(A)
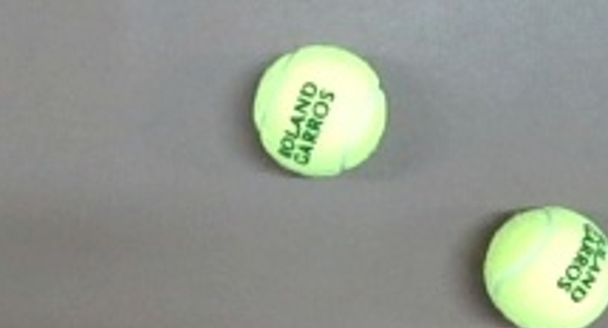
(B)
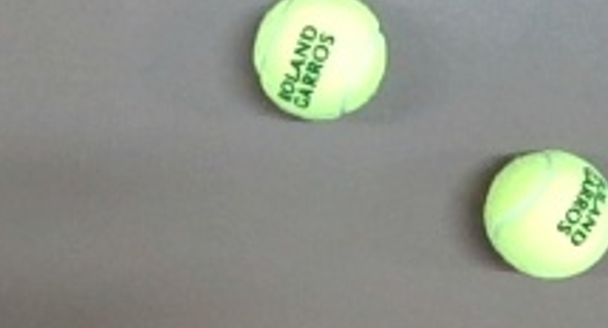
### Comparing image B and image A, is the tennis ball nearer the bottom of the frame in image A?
yes

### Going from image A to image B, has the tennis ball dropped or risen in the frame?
risen

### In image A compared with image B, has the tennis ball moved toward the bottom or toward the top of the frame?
toward the bottom

